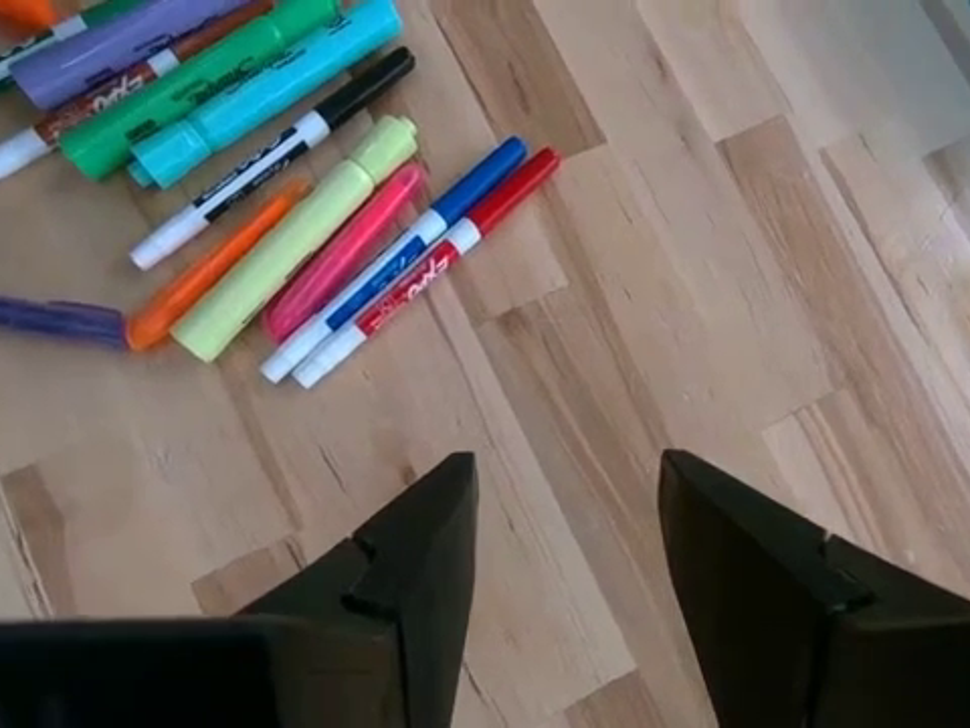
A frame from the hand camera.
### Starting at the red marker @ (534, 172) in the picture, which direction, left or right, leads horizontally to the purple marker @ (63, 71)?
Left.

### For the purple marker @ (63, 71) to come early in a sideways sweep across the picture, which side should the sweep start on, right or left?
Left.

